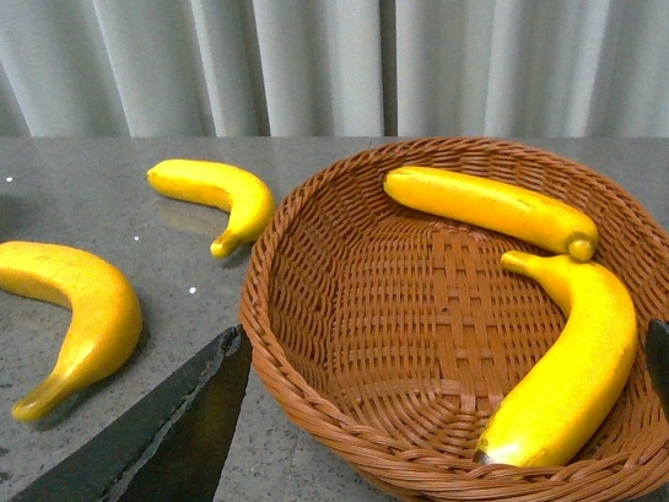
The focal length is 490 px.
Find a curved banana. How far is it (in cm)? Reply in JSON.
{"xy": [544, 421], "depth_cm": 21.1}
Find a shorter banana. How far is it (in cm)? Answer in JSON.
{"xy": [227, 188], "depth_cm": 44.8}
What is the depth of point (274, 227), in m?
0.325
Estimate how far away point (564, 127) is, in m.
0.660
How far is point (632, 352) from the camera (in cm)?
25.4
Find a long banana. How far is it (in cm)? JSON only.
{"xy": [519, 212], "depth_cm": 37.0}
